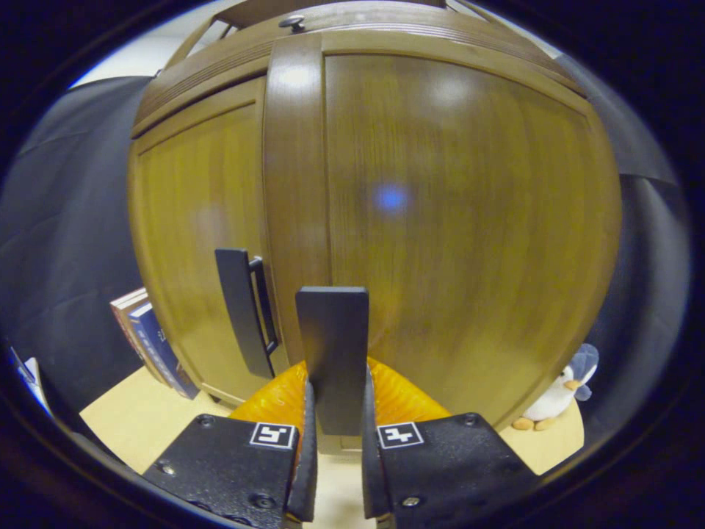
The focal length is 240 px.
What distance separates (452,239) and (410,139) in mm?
76

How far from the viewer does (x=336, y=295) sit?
0.319 feet

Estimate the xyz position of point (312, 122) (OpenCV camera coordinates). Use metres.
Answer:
(-0.026, -0.113, 0.134)

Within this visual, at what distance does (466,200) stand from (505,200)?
2.9 cm

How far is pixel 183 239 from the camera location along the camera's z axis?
8.08 inches

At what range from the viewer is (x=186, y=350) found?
0.288m

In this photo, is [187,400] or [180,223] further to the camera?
[187,400]

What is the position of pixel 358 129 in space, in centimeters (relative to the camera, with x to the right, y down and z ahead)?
(0.5, -9.9, 12.9)

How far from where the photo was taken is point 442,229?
0.138 metres

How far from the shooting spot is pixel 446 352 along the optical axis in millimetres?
167

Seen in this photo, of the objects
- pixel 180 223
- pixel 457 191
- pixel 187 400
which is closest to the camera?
pixel 457 191

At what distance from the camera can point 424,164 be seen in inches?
5.05

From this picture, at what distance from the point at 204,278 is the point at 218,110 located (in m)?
0.200

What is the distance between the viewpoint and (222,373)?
284mm

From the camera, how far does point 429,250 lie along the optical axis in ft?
0.476

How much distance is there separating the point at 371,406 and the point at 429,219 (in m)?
0.122

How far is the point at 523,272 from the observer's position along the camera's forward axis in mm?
132

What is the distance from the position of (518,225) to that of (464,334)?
0.322 ft

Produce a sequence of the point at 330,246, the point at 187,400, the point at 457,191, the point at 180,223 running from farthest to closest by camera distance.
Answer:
the point at 187,400
the point at 180,223
the point at 330,246
the point at 457,191

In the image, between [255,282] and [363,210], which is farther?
[255,282]

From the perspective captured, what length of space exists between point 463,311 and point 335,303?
0.104 metres

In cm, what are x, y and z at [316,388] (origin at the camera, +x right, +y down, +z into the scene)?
(-1.8, 7.5, 10.8)
